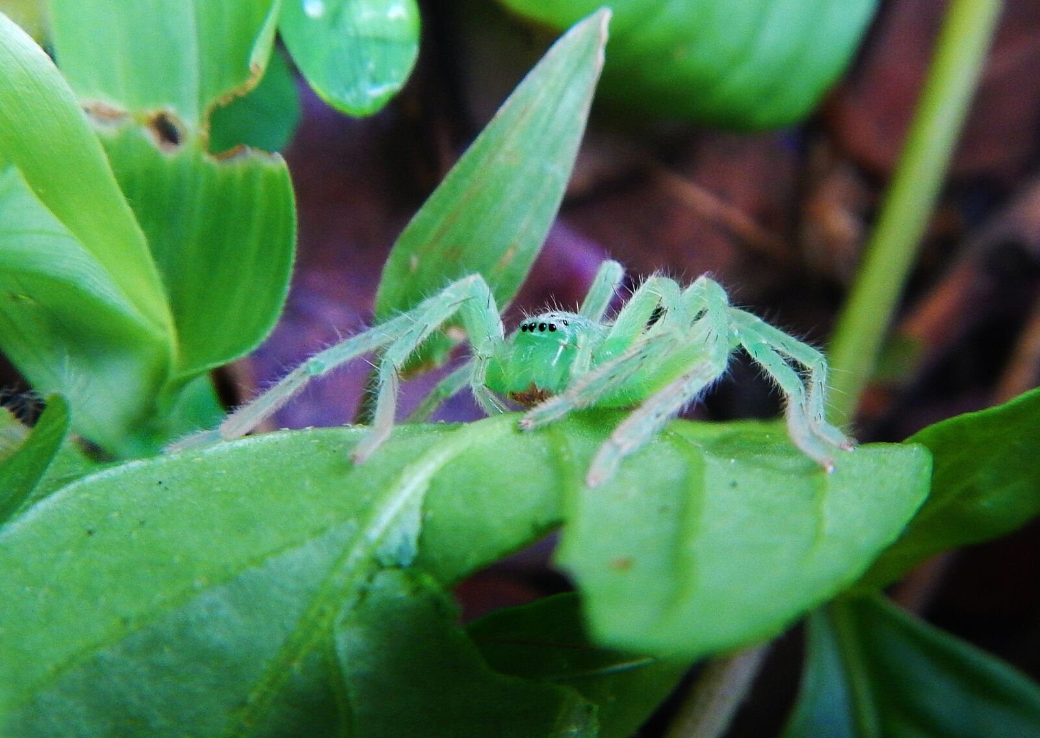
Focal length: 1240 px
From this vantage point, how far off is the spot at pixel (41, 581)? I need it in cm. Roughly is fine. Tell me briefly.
5 cm from the camera.

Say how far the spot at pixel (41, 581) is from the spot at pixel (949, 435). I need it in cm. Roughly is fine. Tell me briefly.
Best guess: 4 cm.

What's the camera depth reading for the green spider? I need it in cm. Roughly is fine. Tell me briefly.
It's roughly 6 cm from the lens.

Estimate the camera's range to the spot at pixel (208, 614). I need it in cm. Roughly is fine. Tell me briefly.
Estimated at 5 cm.

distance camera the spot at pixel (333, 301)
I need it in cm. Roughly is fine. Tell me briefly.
Around 9 cm.

